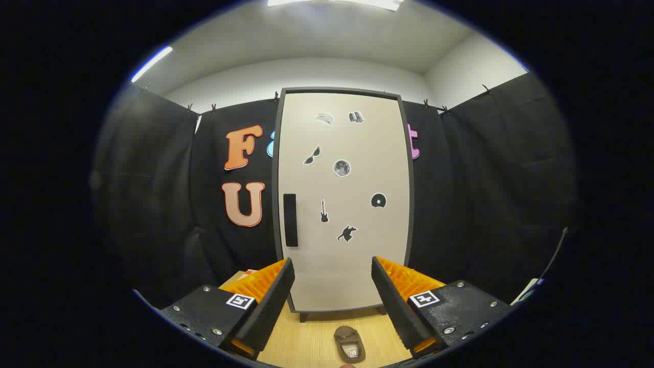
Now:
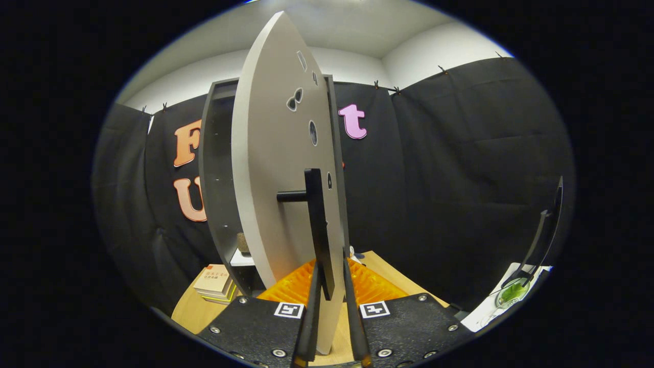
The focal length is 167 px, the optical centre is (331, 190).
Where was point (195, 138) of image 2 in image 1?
[249, 144]
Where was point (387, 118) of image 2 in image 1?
[437, 138]
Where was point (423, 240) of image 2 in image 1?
[461, 261]
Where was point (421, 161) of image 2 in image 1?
[468, 182]
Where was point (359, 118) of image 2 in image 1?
[413, 138]
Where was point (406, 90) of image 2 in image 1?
[454, 110]
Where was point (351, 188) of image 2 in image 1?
hidden
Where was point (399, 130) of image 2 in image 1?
[448, 151]
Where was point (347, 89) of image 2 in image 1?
hidden
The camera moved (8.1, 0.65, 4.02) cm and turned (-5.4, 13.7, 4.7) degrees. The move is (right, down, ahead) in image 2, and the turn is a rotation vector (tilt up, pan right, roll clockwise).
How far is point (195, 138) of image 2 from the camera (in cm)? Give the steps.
Same point in image 1: (249, 144)
Lens distortion: too large to triangulate
Estimated depth ≈ 66.8 cm
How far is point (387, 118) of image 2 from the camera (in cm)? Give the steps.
Same point in image 1: (437, 138)
Lens distortion: too large to triangulate
Estimated depth ≈ 98.9 cm
